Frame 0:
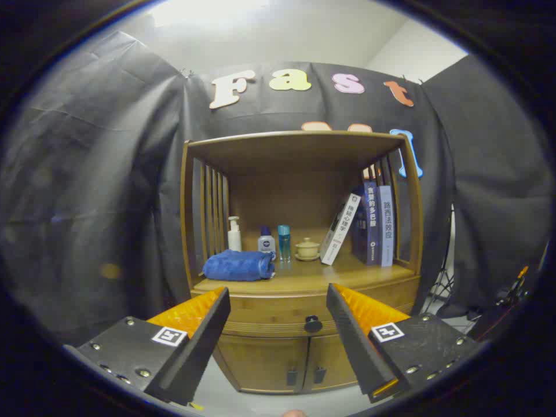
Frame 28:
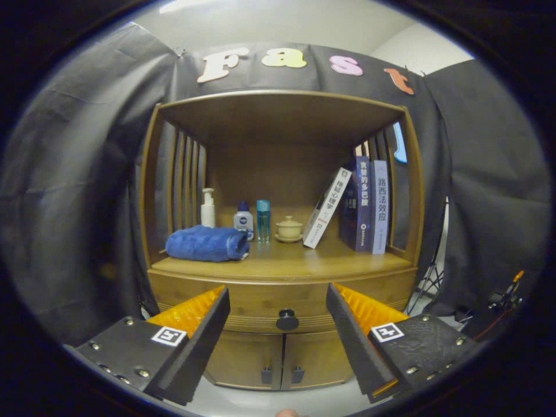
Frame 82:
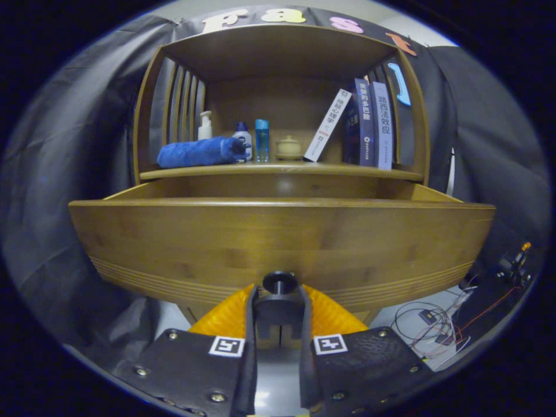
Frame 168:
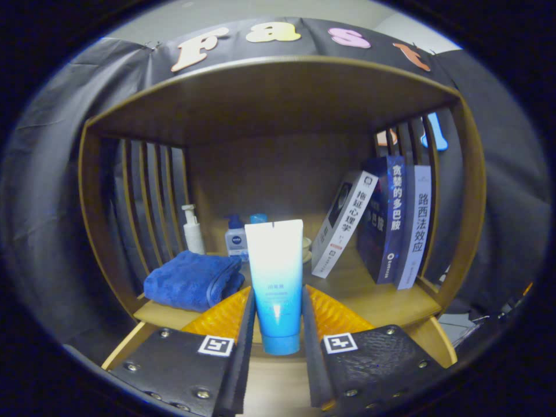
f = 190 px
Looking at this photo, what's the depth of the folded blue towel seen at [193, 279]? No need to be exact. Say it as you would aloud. twenty-eight centimetres
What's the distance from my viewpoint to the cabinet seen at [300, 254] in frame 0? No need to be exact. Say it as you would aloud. sixty-one centimetres
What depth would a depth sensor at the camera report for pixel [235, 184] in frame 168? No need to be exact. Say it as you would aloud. fifty-one centimetres
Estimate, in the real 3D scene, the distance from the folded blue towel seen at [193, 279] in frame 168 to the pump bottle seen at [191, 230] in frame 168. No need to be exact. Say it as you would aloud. eighteen centimetres
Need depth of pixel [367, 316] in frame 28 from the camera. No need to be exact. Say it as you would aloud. eight centimetres
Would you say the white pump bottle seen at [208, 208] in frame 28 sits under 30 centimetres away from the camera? no
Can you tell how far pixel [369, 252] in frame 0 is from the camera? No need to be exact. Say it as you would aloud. forty-eight centimetres
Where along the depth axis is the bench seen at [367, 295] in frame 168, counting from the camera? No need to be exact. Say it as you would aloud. twenty-seven centimetres
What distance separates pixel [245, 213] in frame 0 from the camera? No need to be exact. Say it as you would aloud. seventy-three centimetres
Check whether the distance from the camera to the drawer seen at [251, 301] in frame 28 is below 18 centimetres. no
